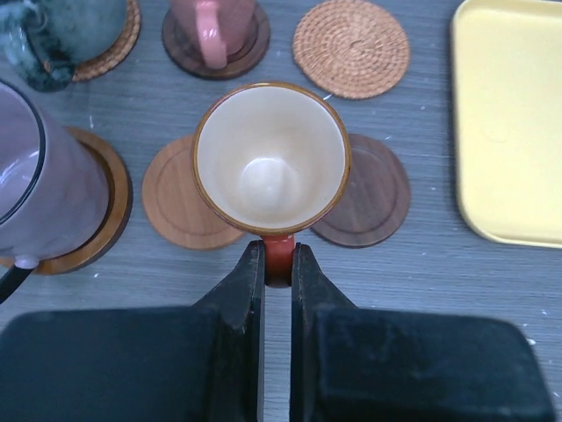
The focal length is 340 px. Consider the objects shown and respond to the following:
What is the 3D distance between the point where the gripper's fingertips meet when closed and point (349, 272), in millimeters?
120

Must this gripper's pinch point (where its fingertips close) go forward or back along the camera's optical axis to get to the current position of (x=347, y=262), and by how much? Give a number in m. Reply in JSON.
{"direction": "forward", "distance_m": 0.106}

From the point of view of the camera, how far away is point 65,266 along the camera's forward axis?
0.23 metres

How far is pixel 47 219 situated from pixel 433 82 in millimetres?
301

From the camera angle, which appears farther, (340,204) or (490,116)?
(490,116)

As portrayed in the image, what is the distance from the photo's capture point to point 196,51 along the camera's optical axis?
0.915 feet

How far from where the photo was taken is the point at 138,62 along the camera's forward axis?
0.28m

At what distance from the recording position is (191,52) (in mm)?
278

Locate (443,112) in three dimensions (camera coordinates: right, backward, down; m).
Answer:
(0.136, -0.288, -0.083)

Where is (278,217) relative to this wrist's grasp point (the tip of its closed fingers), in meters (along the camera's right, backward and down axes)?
(0.001, 0.015, -0.015)

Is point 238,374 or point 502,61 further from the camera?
point 502,61

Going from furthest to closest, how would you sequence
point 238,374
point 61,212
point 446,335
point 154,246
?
point 154,246, point 61,212, point 238,374, point 446,335

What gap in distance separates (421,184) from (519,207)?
79mm

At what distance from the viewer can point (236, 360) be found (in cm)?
5.8

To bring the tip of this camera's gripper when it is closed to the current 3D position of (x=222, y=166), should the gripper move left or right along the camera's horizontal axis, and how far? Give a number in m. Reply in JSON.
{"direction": "left", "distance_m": 0.021}

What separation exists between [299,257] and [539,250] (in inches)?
9.54

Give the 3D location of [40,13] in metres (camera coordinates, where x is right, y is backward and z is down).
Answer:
(-0.144, -0.205, -0.119)

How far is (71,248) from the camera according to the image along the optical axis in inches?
8.87

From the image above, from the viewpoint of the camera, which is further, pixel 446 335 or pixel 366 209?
pixel 366 209

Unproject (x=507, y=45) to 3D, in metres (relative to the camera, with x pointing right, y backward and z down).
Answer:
(0.200, -0.302, -0.148)

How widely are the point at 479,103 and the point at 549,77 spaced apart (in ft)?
0.24

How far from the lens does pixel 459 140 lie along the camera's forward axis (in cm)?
27.2

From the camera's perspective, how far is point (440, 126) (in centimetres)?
28.4

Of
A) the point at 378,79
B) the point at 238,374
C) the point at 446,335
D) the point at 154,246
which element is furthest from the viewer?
the point at 378,79

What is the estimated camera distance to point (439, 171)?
0.904ft

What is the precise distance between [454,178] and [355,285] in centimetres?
12.0

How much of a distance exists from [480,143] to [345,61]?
5.11 inches
